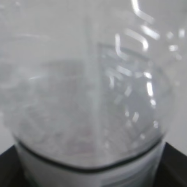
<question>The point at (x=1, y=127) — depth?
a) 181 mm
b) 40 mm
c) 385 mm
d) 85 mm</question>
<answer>c</answer>
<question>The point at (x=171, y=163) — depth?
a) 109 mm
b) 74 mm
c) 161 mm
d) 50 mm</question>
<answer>b</answer>
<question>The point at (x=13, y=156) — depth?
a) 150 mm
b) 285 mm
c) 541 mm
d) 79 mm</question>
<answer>d</answer>
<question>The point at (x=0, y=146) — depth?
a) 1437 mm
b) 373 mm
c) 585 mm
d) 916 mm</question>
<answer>b</answer>
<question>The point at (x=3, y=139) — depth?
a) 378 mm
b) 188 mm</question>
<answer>a</answer>
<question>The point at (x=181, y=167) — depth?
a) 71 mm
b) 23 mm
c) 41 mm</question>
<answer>a</answer>
